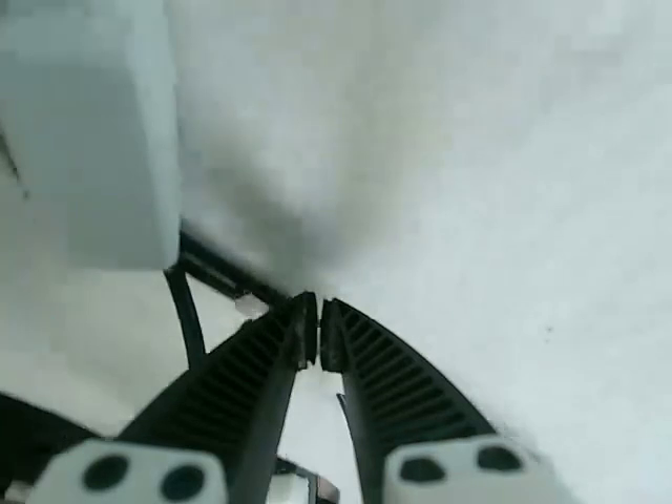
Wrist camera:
Query: Which one is more in the foreground, the spot at [97, 381] or the spot at [78, 301]?
Result: the spot at [78, 301]
Query: between the spot at [320, 404] and the spot at [584, 112] which is further from camera
Result: the spot at [320, 404]
Query: what is distance of the spot at [416, 30] to the camera
Result: 3.2 inches
